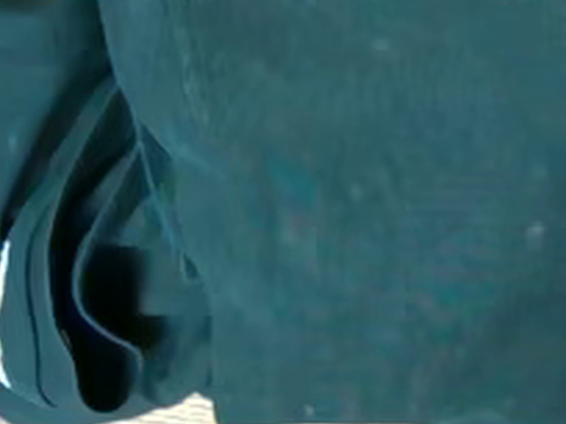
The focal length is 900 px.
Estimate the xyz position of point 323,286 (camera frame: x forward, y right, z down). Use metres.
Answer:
(0.253, 0.012, 0.021)

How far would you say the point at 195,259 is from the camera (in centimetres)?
26.6

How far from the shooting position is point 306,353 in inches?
10.42

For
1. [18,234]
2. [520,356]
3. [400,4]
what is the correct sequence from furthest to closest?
[18,234] > [520,356] > [400,4]

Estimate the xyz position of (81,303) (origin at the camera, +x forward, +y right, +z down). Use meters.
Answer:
(0.287, -0.057, 0.027)

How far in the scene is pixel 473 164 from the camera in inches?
8.88

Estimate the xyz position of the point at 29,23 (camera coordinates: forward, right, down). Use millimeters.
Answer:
(263, -66, -51)

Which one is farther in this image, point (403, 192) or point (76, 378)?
point (76, 378)

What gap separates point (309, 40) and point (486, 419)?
0.120 meters

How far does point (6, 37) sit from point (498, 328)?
0.156 meters

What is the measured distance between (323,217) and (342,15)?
0.055 metres

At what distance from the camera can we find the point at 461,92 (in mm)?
221

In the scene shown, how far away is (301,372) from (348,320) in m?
0.025

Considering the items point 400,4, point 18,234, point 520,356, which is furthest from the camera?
point 18,234

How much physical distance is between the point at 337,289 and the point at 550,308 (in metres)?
0.059

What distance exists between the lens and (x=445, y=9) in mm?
216

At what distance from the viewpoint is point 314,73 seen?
231 mm

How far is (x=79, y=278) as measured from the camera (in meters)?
0.284

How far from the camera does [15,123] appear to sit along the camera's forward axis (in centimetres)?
27.4

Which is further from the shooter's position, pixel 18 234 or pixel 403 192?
pixel 18 234

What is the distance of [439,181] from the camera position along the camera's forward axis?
0.755ft

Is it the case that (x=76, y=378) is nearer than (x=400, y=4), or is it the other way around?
(x=400, y=4)

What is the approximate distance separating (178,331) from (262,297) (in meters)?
0.051
